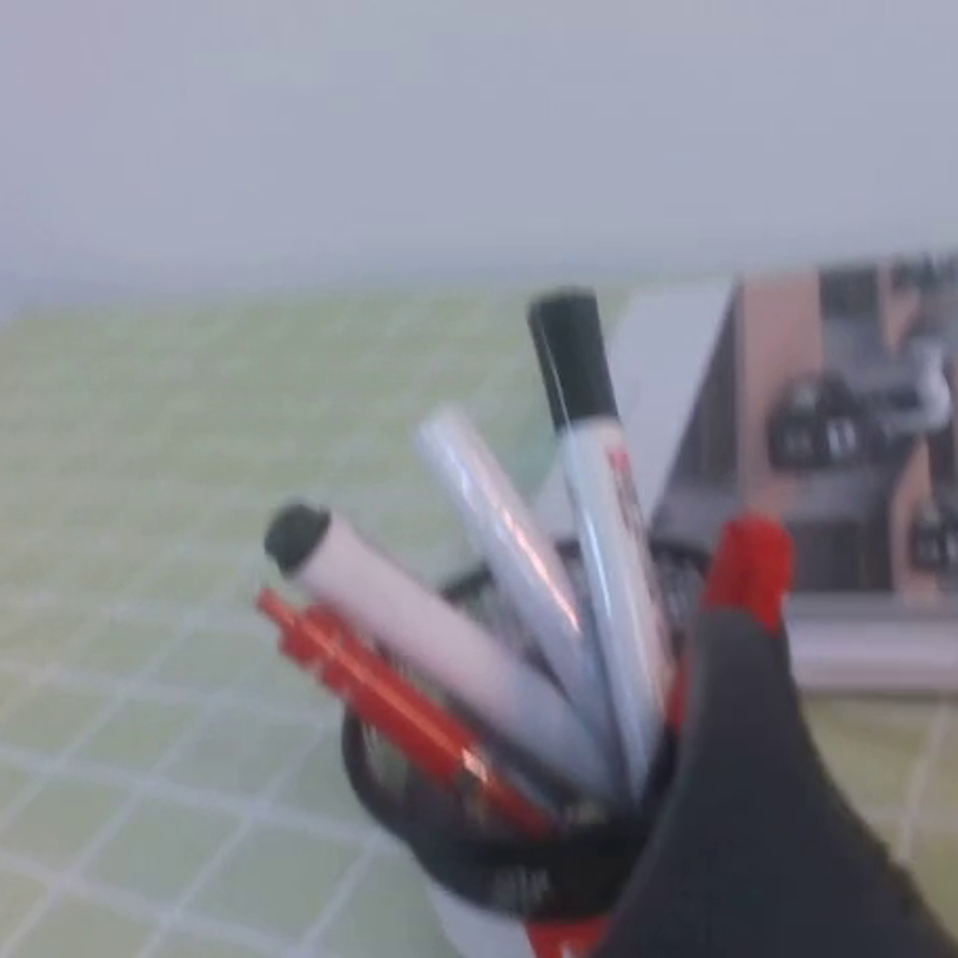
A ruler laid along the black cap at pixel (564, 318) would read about 0.03 m.
